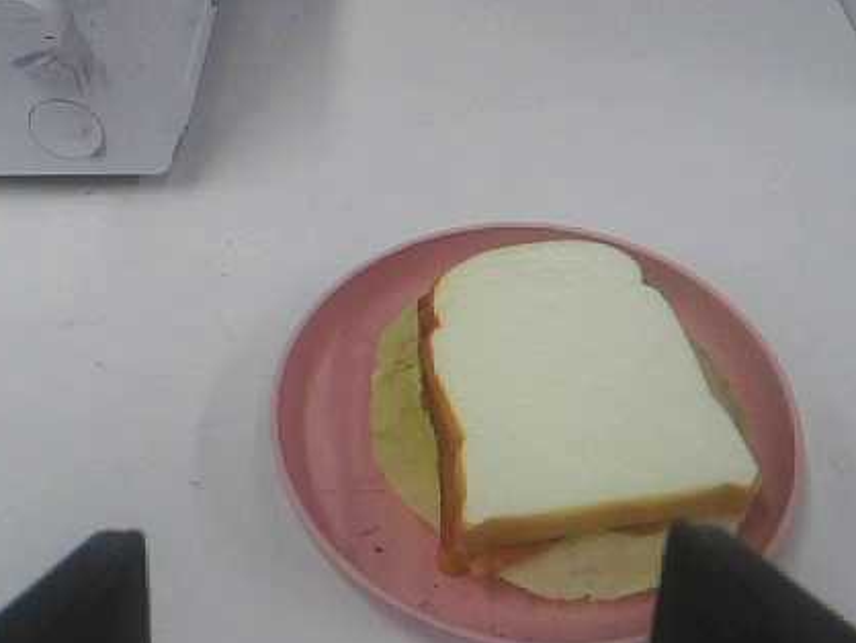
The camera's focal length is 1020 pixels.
* **Euclidean distance to the round pink plate near (324, 451) from fingertips (inches):** 11.6
